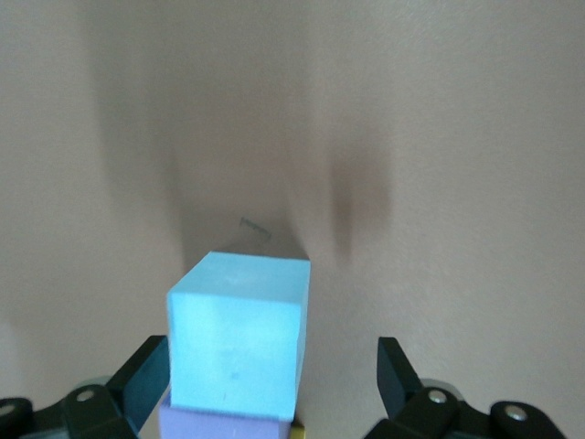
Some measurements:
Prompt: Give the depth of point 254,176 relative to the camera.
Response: 199 mm

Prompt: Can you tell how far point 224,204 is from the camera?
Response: 205 mm

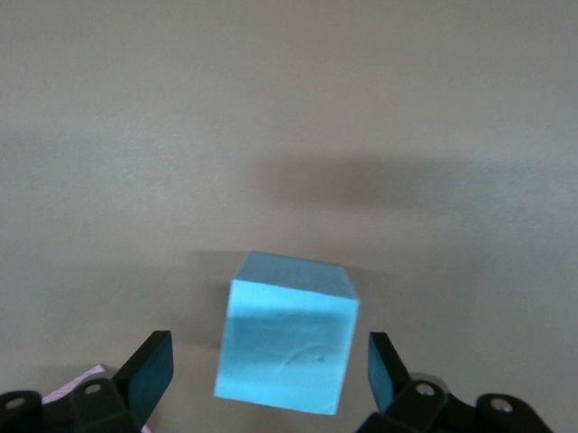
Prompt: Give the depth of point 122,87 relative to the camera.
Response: 210 mm

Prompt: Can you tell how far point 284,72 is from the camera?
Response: 208 mm

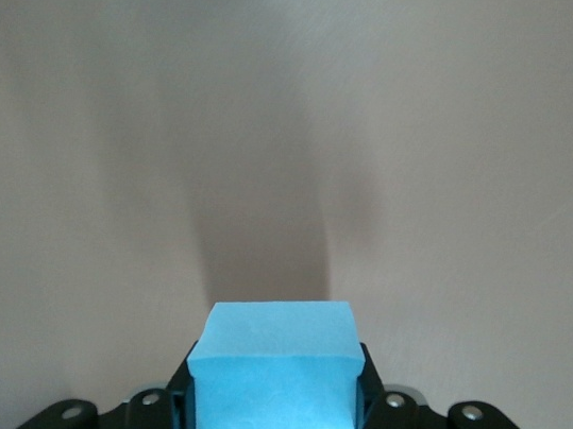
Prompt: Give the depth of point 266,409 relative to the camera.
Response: 126 mm

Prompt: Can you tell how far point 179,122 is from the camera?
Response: 227 mm

